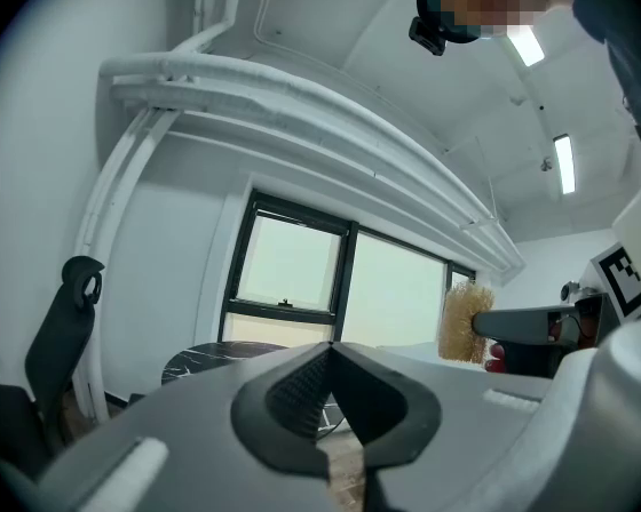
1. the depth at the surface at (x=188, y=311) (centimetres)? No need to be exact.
82
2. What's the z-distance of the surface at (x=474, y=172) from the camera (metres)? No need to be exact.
2.07
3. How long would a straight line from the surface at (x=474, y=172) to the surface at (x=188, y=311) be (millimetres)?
3870
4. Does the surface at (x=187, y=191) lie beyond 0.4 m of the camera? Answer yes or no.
Yes
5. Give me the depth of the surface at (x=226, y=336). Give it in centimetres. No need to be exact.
114
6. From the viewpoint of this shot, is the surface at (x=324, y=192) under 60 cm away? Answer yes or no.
No
